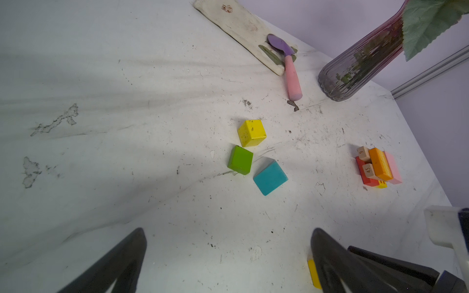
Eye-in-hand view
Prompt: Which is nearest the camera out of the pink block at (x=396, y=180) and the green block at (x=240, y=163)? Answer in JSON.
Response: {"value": "green block"}

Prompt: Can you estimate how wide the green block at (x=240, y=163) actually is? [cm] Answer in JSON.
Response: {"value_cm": 3.2}

